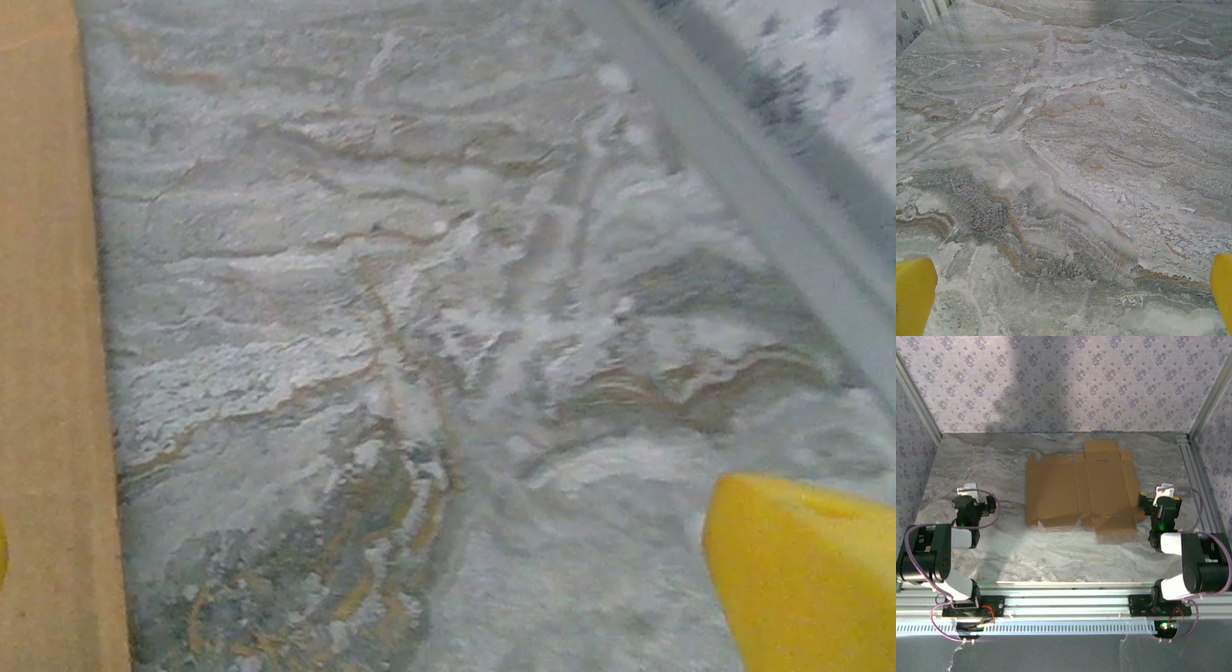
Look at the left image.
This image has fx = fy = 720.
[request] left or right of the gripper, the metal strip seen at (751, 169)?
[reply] I'd say right.
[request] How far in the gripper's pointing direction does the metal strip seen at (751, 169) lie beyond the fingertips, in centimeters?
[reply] Roughly 20.0 centimeters.
